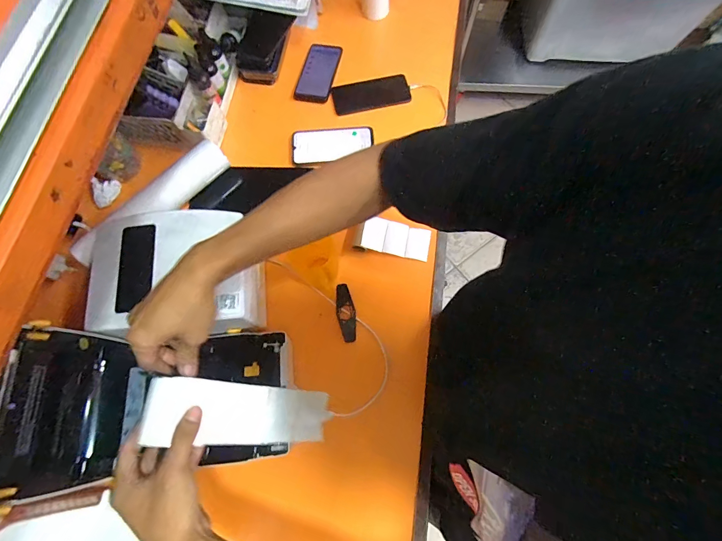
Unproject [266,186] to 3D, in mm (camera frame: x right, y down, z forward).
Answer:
(-195, -174, 731)

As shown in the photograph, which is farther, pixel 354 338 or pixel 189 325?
pixel 354 338

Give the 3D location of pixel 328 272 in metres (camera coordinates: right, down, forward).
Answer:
(-0.060, 0.004, 0.647)

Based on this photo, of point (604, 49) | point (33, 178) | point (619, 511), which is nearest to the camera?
point (33, 178)

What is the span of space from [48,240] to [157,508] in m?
0.25

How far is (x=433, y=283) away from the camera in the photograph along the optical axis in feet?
2.11

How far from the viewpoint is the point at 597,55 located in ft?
5.25

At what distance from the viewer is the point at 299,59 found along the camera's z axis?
2.717ft

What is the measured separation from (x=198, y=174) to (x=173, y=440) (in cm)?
50.2

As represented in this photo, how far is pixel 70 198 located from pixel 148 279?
0.780 ft

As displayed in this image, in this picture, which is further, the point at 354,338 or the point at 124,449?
the point at 354,338

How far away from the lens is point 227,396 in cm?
39.6

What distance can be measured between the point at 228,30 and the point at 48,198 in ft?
2.16

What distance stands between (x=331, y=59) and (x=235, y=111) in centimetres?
25.8

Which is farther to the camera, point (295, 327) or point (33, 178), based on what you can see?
point (295, 327)

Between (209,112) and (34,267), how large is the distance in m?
0.53

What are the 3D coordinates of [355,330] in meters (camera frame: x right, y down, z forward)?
(-0.010, 0.107, 0.623)

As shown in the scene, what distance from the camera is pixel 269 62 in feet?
2.44

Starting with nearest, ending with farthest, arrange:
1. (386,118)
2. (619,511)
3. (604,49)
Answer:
(619,511) → (386,118) → (604,49)

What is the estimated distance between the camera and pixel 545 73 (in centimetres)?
165.9

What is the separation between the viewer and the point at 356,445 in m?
0.60

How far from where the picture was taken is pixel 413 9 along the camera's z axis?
2.956 ft

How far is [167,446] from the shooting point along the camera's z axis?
342 millimetres
